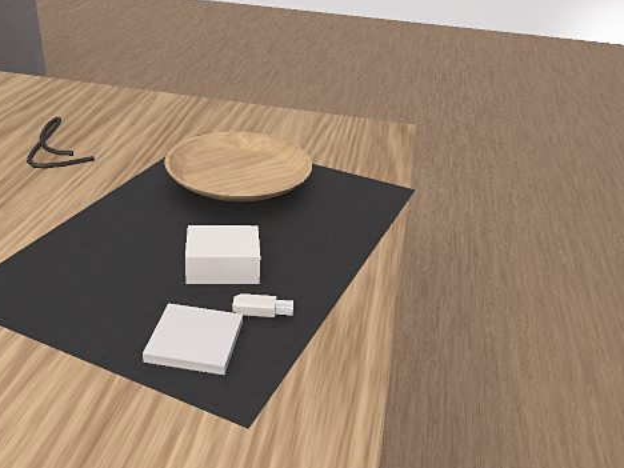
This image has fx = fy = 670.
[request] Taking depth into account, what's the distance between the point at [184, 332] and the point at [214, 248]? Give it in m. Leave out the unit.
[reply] 0.097
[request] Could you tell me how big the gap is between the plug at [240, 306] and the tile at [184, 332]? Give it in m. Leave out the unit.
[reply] 0.008
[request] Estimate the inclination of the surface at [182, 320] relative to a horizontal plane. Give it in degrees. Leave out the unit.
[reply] 0
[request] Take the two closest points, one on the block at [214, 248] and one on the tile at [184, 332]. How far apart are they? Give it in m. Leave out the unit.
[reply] 0.042
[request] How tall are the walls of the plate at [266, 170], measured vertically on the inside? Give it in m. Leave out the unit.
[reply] 0.015
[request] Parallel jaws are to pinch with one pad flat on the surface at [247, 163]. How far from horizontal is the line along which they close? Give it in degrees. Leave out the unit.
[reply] 90
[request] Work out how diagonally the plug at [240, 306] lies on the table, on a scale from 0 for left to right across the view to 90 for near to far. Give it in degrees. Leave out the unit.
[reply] 1
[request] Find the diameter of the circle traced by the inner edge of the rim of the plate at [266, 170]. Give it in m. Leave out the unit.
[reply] 0.160
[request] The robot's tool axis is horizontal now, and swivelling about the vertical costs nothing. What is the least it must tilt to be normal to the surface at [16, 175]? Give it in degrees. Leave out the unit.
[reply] 90
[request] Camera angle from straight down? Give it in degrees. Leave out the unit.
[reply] 59
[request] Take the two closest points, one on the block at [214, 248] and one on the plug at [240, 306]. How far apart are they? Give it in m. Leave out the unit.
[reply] 0.029
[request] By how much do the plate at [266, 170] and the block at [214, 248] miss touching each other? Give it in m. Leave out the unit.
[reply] 0.076
